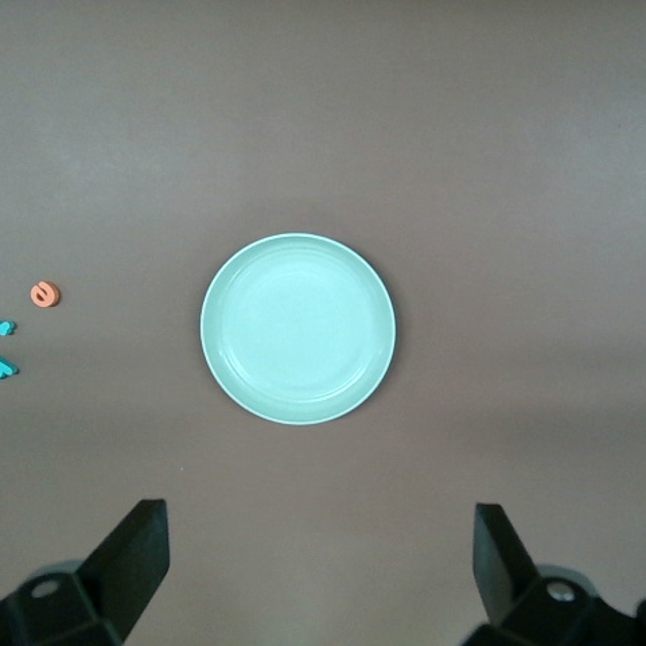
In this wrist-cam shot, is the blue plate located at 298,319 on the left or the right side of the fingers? left
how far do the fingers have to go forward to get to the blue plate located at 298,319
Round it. about 39 cm
